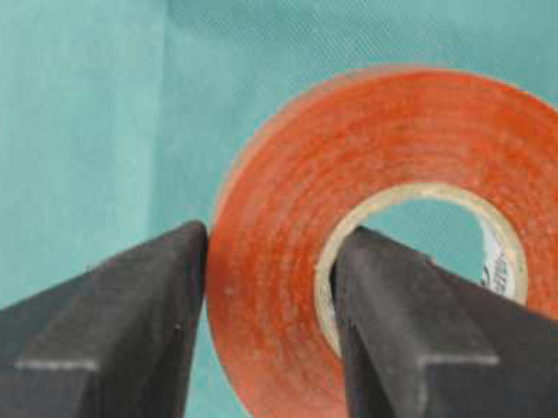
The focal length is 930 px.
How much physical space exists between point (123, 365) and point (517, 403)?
0.139 ft

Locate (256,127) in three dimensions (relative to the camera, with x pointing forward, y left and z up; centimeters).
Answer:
(29.3, 0.7, 2.6)

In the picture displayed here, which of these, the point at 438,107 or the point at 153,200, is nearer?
the point at 438,107

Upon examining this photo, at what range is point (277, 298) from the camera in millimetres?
154

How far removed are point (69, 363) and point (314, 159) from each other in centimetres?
7.0

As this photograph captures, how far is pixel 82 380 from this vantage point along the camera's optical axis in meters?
0.09

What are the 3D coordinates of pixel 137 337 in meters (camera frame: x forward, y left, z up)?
(0.107, 0.016, -0.015)

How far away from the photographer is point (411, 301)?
0.11m

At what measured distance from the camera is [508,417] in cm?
8.0

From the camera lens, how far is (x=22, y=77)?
0.948 feet

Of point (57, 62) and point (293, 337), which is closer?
point (293, 337)

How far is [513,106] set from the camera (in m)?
0.15

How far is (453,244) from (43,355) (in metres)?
0.22

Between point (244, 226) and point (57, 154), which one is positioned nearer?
point (244, 226)

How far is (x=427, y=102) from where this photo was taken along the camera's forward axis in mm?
151

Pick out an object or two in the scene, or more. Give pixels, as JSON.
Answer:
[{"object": "orange tape roll", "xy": [420, 250]}]

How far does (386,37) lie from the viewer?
0.29 metres

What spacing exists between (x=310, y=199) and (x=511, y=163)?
0.03 m
